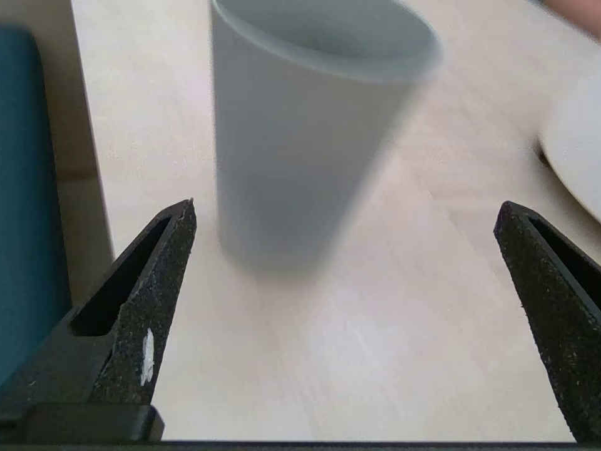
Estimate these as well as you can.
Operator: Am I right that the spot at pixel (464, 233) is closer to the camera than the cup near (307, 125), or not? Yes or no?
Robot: no
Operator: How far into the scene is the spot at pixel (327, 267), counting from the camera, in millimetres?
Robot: Roughly 204 mm.
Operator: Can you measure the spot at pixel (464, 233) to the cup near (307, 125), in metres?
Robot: roughly 0.154 m
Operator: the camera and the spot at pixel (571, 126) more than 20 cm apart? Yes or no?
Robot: yes
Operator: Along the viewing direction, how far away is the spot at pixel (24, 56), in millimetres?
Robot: 792 mm.
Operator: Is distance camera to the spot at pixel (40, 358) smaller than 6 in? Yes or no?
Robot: yes
